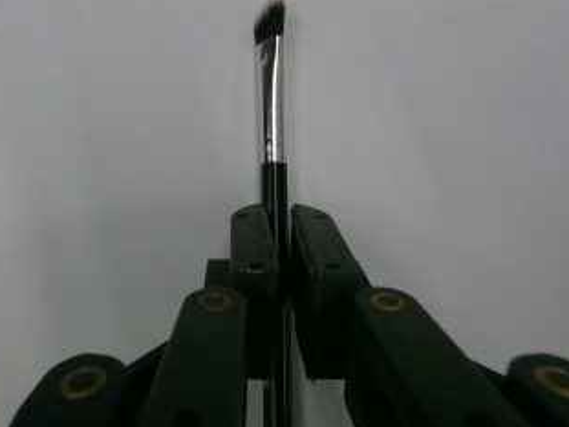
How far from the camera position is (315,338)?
7.6 centimetres

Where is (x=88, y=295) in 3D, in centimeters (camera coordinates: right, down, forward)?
(-5.5, 2.3, 10.7)

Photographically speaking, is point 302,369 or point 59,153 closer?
point 302,369

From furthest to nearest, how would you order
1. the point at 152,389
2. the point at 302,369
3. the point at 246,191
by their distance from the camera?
the point at 246,191, the point at 302,369, the point at 152,389

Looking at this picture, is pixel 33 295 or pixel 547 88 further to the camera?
pixel 547 88

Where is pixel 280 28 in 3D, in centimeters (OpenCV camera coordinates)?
(-0.1, -5.8, 12.6)

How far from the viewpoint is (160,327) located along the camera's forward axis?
107 millimetres

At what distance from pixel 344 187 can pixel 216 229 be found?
3.9cm

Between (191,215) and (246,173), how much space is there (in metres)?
0.02

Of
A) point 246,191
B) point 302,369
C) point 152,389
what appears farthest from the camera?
point 246,191

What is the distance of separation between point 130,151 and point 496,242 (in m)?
0.11

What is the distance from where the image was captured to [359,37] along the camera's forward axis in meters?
0.13

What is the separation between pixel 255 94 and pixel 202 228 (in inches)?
1.76

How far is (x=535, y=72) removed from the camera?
0.13 metres

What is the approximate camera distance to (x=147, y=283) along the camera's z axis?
4.31 inches

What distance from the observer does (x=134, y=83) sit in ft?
0.40

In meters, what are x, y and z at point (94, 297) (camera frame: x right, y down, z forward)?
(-0.054, 0.024, 0.107)

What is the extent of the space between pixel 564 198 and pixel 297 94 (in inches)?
3.29

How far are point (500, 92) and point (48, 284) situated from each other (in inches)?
5.79

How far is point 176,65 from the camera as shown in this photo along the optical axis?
4.86 inches

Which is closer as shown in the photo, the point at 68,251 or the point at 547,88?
the point at 68,251

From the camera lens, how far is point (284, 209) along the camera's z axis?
0.341 feet

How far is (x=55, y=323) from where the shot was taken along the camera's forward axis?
10.5 cm
